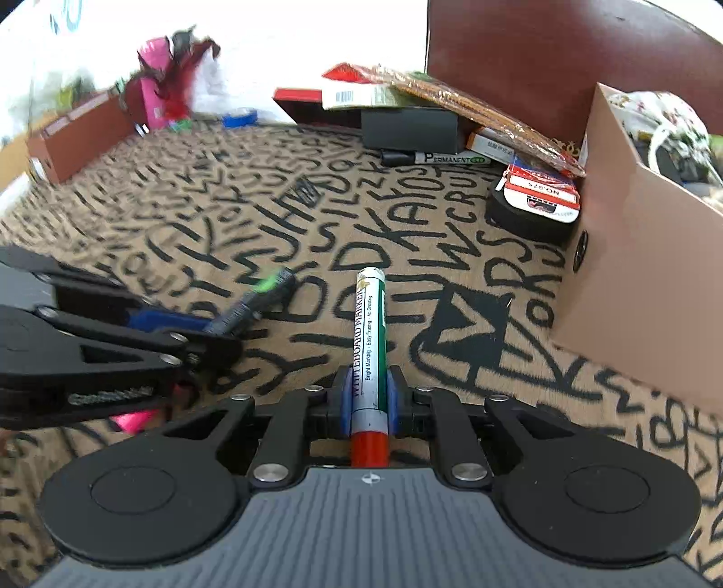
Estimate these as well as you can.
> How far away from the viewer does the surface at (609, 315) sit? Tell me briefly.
The surface at (609, 315) sits about 141 millimetres away.
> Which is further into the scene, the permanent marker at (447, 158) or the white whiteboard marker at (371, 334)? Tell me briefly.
I'd go with the permanent marker.
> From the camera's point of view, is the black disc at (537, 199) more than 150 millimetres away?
yes
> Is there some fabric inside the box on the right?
Yes, there is some patterned fabric in it.
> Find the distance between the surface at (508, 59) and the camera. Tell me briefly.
Approximately 282 millimetres.
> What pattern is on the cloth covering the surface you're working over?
Dark letters on tan
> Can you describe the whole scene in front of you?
I'm looking over a surface covered in a tan cloth with dark lettering, with a marker held between my gripper's jaws. Another black gripper reaches in from the left, holding a dark object with a green part. Boxes, packages and other items are spread around the back and right side.
